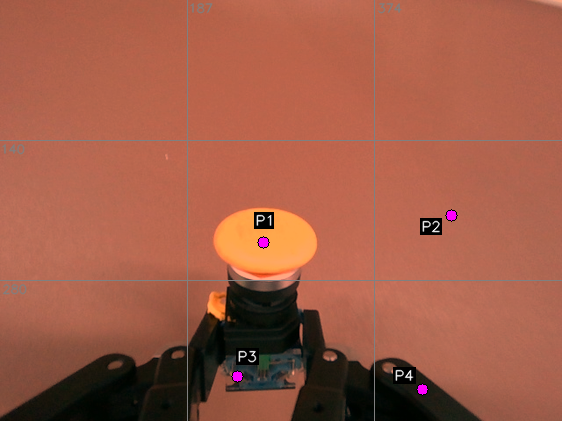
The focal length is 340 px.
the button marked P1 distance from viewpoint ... 123mm
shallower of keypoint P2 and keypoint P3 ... Keypoint P3
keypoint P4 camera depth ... 99mm
